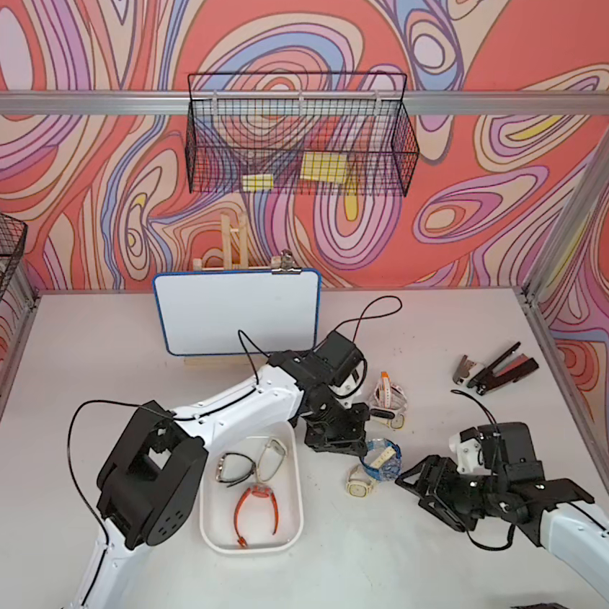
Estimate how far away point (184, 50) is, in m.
0.873
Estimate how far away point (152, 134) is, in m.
0.979
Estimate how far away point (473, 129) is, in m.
0.977
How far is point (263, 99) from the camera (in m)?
0.892
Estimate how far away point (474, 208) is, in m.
1.111
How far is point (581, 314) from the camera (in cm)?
108.6
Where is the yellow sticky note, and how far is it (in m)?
(323, 166), 0.911 m
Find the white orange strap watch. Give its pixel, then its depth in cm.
(386, 394), 98.7 cm
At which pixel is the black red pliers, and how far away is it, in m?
(511, 365), 1.075 m
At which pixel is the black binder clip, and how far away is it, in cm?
(285, 268), 92.1 cm
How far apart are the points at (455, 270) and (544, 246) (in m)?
0.193
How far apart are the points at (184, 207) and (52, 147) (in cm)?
26.8
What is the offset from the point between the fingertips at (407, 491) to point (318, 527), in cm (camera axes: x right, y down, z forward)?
-14.1, 6.7, 2.8
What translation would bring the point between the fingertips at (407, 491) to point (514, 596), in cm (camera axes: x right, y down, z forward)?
15.1, 14.7, -4.7
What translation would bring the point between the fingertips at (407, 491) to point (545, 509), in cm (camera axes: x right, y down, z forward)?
8.0, -5.6, -26.6
